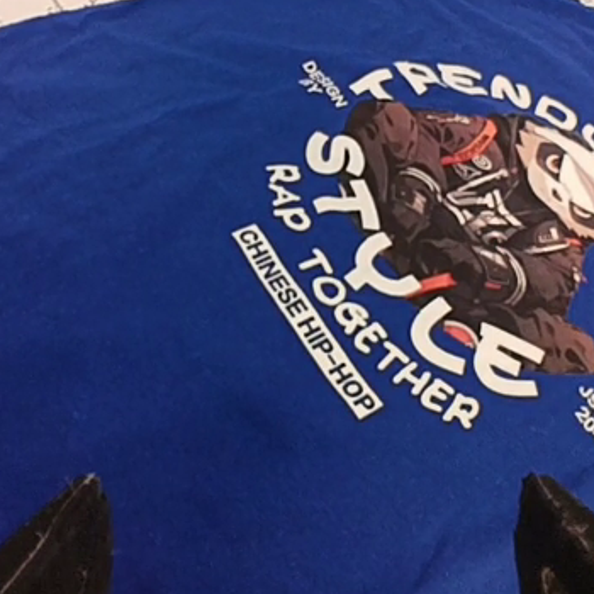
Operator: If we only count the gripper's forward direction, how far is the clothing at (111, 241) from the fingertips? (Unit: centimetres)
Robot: 13.7 centimetres
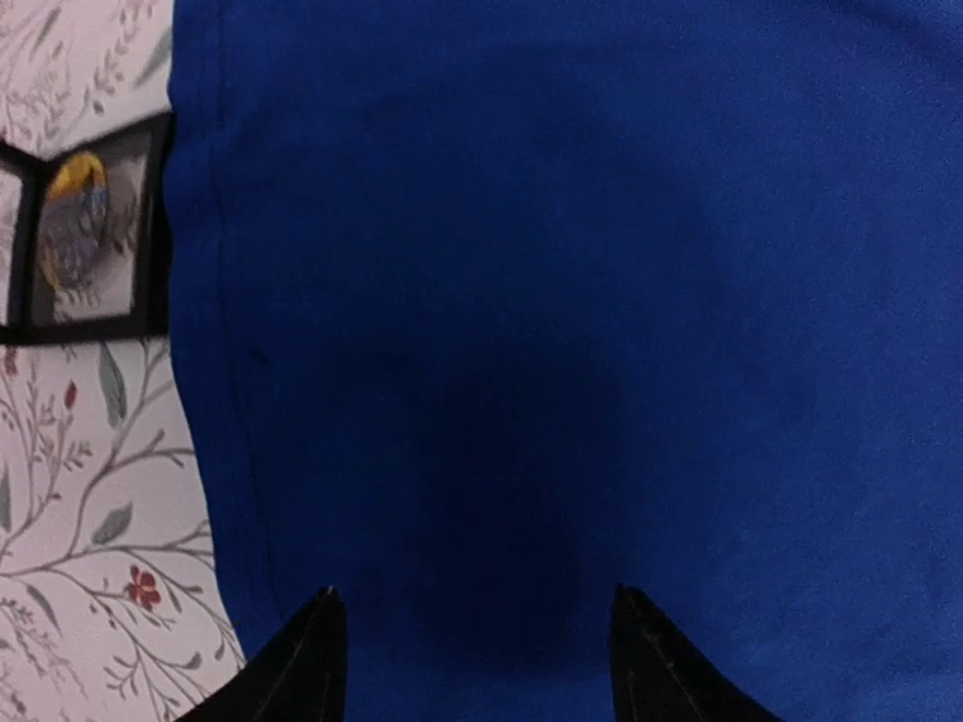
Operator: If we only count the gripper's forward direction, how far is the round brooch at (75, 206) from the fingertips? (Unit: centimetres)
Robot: 6.4 centimetres
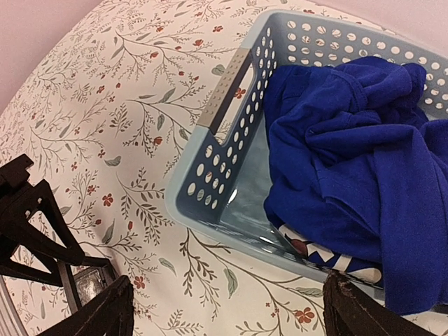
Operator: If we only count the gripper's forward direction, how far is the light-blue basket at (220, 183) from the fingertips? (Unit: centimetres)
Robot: 11.3 centimetres
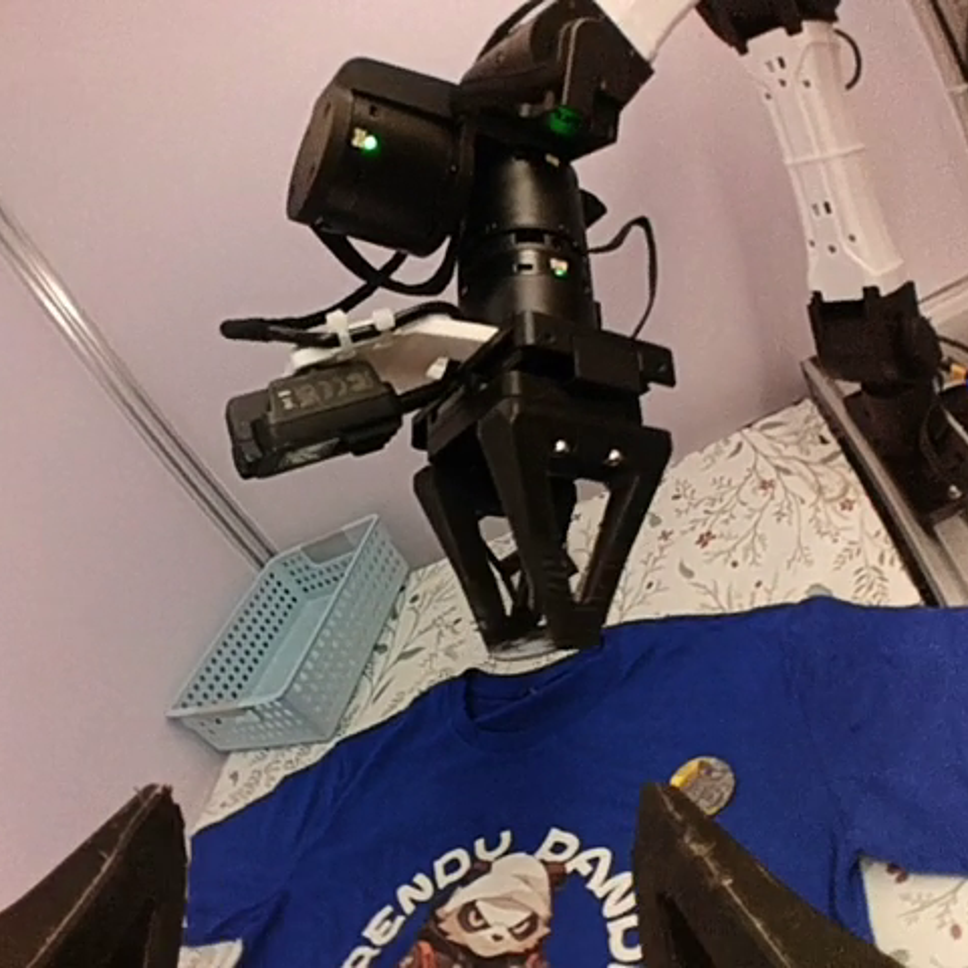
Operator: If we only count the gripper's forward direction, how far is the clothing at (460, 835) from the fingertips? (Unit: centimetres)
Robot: 23.1 centimetres
